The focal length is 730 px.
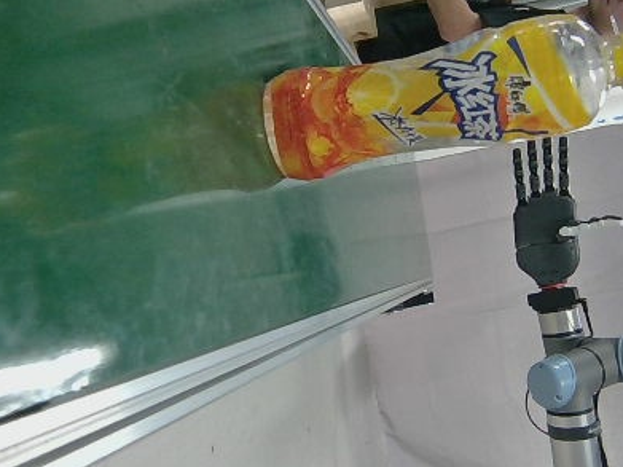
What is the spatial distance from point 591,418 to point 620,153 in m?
0.68

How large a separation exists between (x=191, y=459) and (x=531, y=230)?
78.7 centimetres

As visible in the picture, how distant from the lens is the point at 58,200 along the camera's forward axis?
198 millimetres

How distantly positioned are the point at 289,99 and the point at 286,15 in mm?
123

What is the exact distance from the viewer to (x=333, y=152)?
1.384 feet

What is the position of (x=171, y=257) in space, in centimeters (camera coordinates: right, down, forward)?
(-4.9, 0.8, 26.2)

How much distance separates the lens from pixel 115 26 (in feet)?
0.81

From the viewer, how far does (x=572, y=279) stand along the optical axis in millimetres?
1590

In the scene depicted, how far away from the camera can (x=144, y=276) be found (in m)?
0.24

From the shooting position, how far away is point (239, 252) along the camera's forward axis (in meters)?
0.34

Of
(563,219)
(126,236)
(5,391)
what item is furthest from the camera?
(563,219)

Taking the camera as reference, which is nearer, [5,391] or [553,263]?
[5,391]

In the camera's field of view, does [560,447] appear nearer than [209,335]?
No

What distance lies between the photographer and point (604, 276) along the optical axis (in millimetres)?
1573

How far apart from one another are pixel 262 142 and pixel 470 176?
4.310ft

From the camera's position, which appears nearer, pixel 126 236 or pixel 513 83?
pixel 126 236

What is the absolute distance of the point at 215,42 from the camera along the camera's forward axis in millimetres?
352

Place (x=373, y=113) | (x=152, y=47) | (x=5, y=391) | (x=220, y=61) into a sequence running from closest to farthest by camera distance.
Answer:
(x=5, y=391)
(x=152, y=47)
(x=220, y=61)
(x=373, y=113)

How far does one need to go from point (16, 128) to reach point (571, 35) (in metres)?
0.28

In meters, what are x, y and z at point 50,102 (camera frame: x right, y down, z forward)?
(-0.070, -0.035, 0.200)

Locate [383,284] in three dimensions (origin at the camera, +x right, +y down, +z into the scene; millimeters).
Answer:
(77, 54, 784)

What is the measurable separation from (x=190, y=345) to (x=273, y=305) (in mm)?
110

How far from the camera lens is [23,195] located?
18.4 cm
